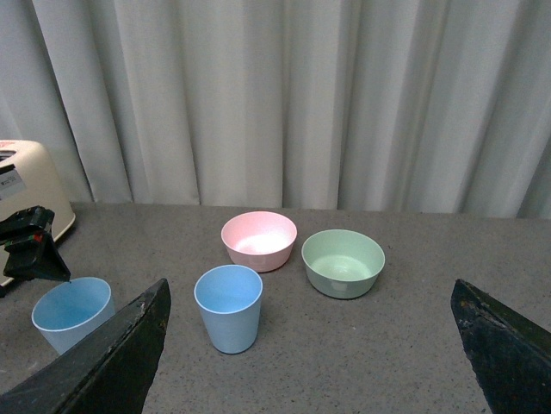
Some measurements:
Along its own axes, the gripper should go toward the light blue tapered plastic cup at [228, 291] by 7 centimeters to the left and 23 centimeters down.
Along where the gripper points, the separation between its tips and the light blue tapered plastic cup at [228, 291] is 24 centimeters.
